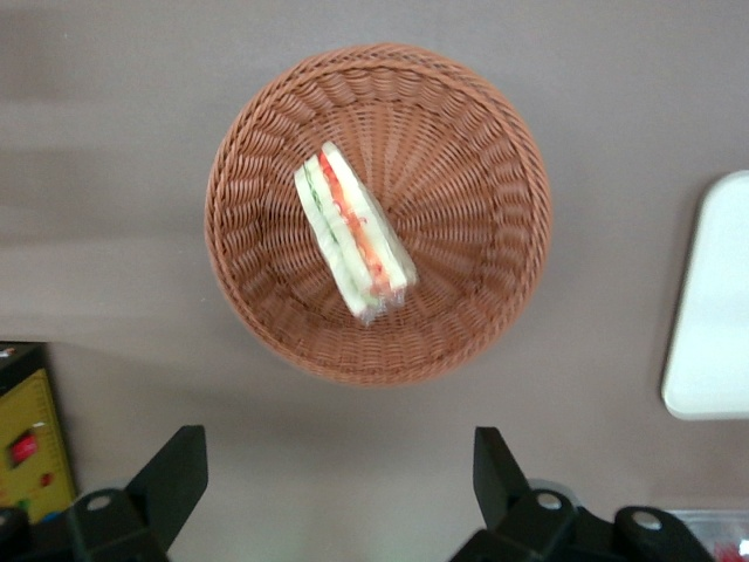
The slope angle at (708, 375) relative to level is 0°.
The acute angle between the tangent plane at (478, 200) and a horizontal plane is 2°.
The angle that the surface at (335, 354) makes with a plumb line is 39°.
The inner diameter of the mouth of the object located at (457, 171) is 27.3 cm.
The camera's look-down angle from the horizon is 72°.
